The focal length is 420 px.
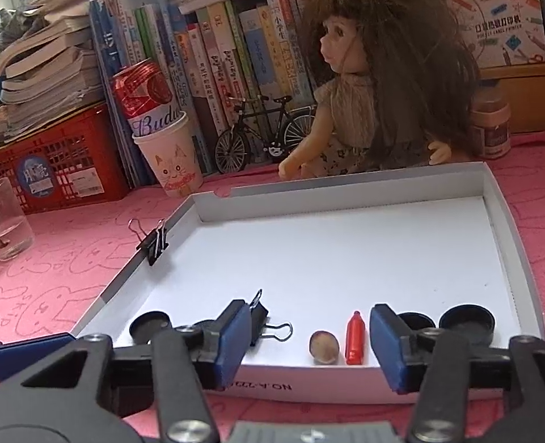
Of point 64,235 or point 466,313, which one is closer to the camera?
point 466,313

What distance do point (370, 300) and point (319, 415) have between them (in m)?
0.098

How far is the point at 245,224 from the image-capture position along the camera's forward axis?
16.82 inches

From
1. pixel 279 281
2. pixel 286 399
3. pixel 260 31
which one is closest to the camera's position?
pixel 286 399

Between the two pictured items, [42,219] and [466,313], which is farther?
[42,219]

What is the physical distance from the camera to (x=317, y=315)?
0.936 feet

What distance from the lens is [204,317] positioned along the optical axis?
0.313 m

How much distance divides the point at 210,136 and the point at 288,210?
23.3cm

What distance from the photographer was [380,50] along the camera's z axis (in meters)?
0.352

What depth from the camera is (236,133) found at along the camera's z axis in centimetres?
56.8

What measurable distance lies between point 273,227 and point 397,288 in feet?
0.512

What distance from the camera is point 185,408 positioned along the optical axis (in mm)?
66

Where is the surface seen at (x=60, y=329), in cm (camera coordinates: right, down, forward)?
(-19.7, 10.0, 34.8)

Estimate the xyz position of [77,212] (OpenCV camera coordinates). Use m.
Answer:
(-0.312, -0.013, 0.628)

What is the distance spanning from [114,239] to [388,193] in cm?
32.4

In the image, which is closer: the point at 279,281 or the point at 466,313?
the point at 466,313

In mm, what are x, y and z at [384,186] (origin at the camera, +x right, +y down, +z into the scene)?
(103, -32, 381)

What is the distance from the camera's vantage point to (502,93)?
39.9cm

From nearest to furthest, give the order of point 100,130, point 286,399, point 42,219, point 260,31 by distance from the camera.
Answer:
point 286,399 → point 260,31 → point 100,130 → point 42,219

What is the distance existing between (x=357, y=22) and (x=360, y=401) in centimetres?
32.4

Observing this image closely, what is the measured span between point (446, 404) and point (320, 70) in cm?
44.0

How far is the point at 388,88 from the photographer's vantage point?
0.370m

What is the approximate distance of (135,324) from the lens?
0.313m
